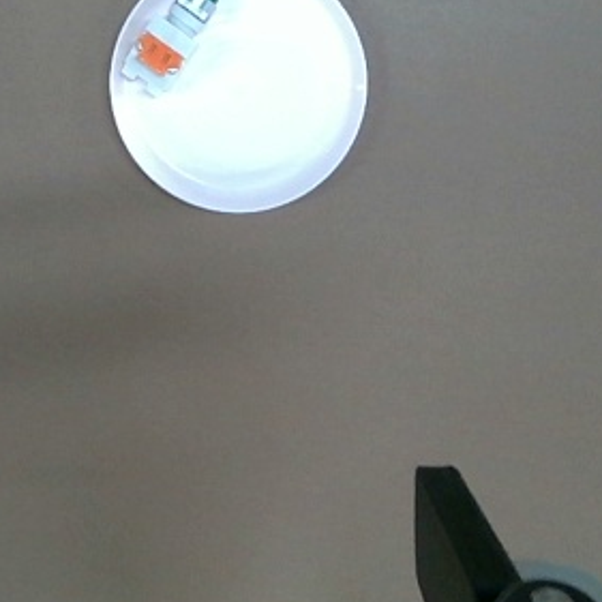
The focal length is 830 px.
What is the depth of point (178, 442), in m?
0.647
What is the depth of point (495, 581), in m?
0.113
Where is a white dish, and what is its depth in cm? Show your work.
Position in the image: (241, 84)
Edge pixels: (123, 26), (355, 142)
Apparent span = √((355 - 123)² + (142 - 26)²) = 259 px
Real span ≈ 18.6 cm
Depth = focal length × real span / apparent span = 830 × 18.6 / 259 = 59.6 cm
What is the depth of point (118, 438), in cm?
64.7
